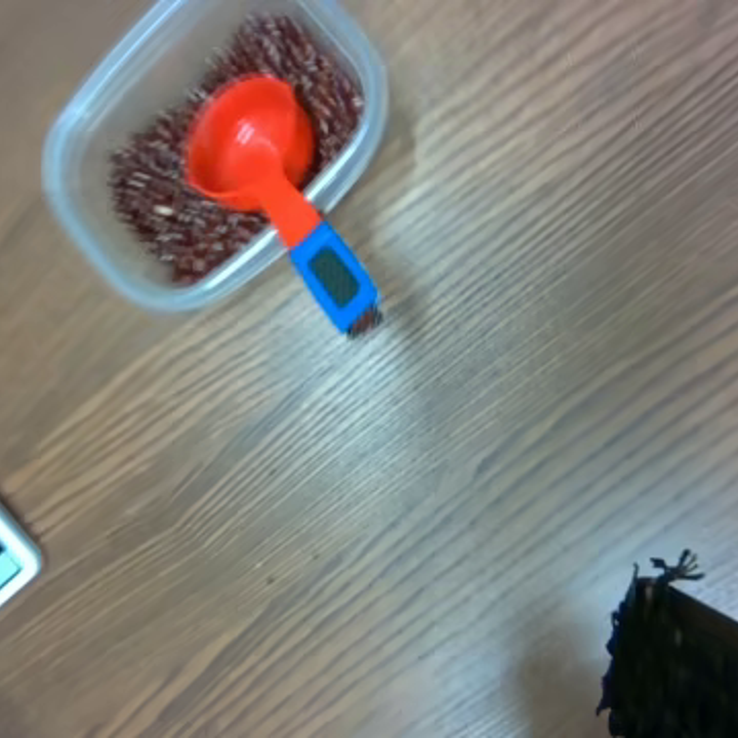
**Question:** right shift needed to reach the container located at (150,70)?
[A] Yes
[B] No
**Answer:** B

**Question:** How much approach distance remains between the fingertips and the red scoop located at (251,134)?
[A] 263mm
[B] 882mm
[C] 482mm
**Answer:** A

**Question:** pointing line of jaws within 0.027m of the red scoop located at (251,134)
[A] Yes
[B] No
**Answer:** B

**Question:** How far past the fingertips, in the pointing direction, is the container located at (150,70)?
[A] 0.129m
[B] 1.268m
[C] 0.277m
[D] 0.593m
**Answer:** C

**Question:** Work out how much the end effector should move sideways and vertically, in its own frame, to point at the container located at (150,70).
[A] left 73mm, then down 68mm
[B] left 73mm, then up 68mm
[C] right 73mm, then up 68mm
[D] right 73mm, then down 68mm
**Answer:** B

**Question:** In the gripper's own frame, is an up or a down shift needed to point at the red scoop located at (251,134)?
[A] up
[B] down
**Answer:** A

